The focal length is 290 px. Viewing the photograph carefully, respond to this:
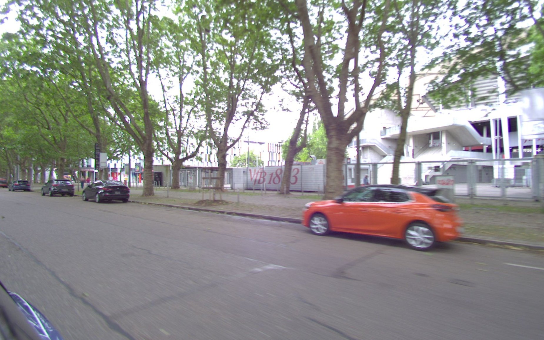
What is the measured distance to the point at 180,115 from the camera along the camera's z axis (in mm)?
32151

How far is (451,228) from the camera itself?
622 cm

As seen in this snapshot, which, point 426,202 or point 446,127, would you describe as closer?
point 426,202

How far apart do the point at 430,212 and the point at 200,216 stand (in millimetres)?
8697

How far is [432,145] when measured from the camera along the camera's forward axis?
7147 centimetres

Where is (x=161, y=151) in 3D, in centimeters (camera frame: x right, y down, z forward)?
(-1214, -198, 3195)

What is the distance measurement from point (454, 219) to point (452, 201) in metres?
0.45

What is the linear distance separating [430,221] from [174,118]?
3001 centimetres

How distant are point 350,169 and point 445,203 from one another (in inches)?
973

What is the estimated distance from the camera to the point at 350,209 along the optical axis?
749 centimetres

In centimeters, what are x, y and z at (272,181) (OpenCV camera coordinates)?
(4, 116, 3106)

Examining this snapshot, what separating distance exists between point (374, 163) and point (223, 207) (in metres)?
14.4

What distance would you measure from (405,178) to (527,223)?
43550mm

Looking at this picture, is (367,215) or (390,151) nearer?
(367,215)

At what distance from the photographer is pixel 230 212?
13235 mm

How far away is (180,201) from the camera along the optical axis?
19028mm

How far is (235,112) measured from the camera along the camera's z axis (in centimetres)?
2667

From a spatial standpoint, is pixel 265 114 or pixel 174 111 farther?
pixel 174 111

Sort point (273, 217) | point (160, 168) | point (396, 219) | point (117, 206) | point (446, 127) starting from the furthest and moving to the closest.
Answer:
1. point (446, 127)
2. point (160, 168)
3. point (117, 206)
4. point (273, 217)
5. point (396, 219)

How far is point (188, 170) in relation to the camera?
1873 inches

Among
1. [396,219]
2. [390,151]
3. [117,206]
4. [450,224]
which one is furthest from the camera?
[390,151]

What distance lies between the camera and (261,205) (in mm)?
15595

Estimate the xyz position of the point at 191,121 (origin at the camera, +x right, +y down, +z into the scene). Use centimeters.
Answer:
(-1010, -583, 3649)
